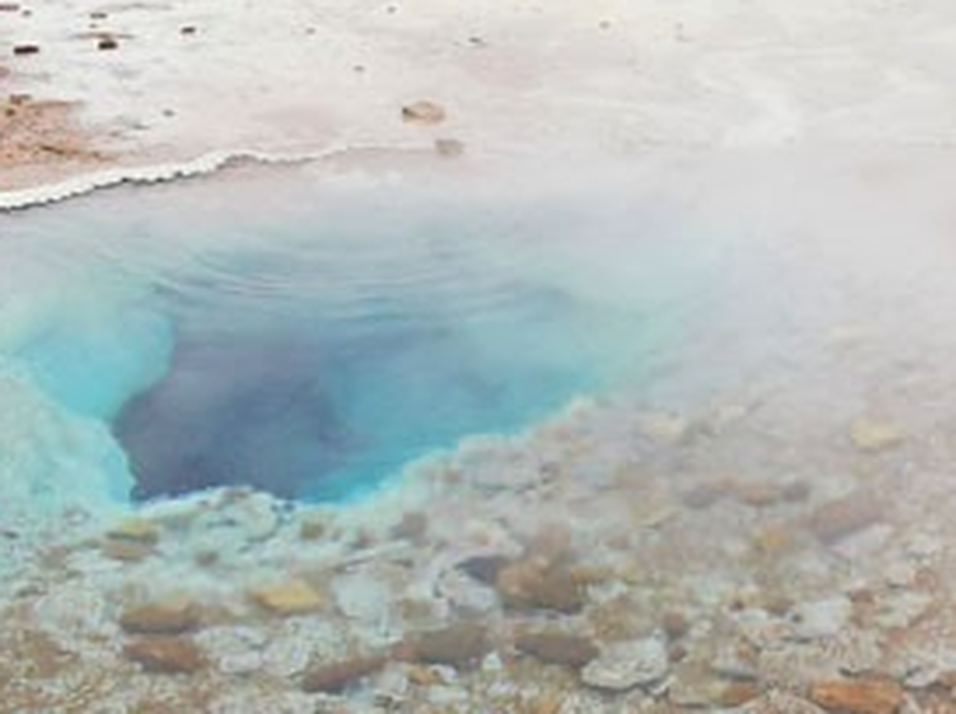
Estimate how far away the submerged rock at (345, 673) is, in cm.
453.5
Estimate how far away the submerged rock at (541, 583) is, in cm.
501.2
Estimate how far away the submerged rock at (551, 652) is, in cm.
468.4
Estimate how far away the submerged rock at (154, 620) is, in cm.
475.8
